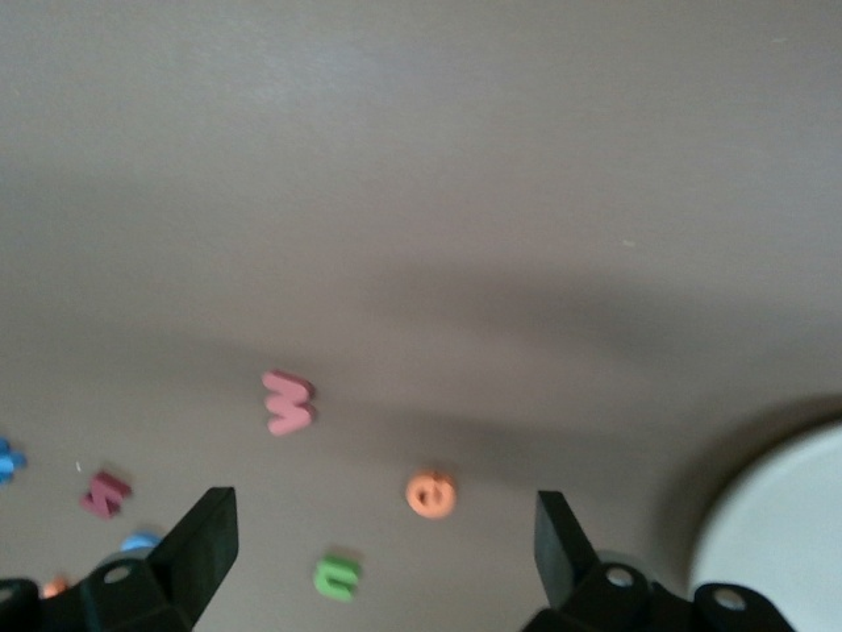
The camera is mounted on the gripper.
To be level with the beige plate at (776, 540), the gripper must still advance 11 cm.
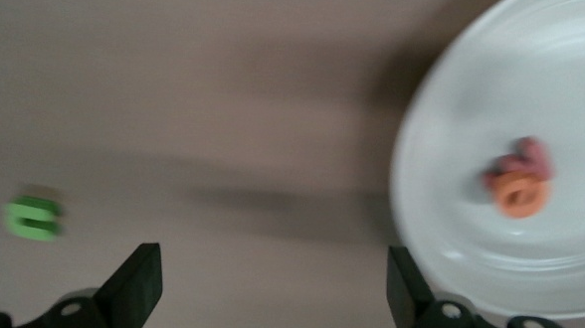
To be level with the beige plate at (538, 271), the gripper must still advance 6 cm.
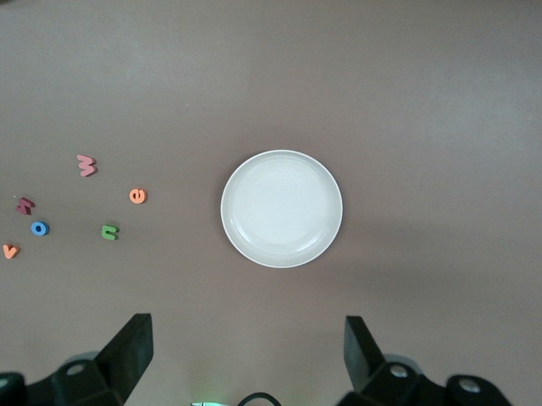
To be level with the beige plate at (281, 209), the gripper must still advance 39 cm.
